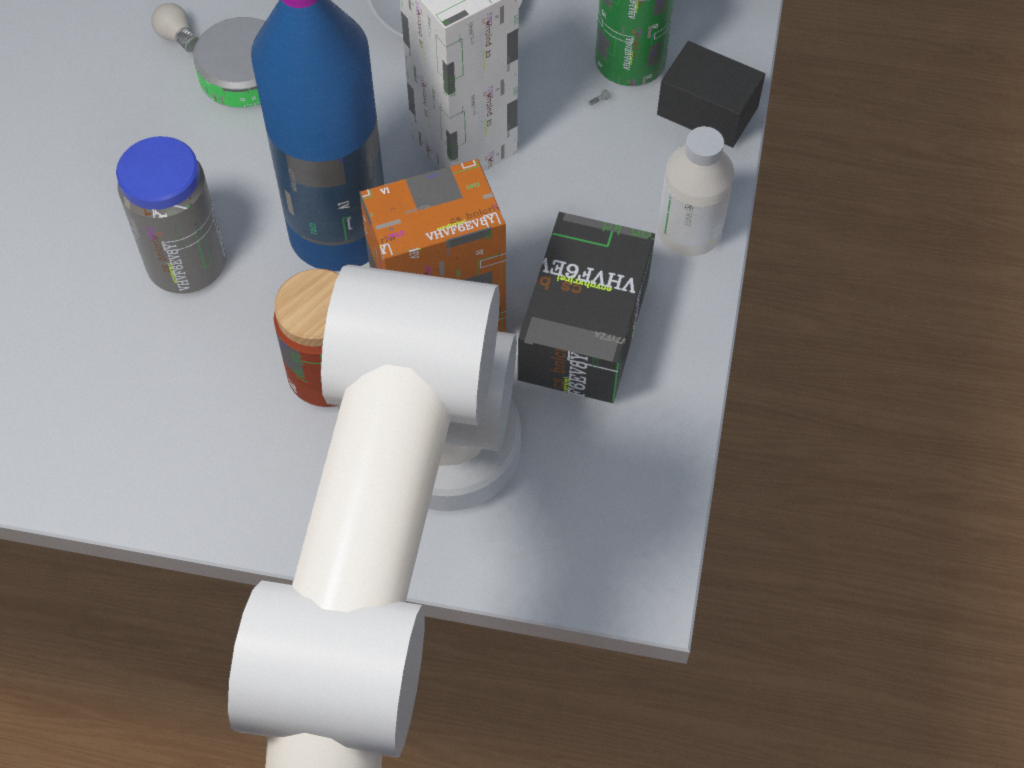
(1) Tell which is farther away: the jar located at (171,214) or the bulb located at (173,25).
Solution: bulb
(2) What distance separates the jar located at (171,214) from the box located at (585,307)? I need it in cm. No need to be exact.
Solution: 34
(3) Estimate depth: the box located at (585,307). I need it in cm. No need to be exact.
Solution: 127
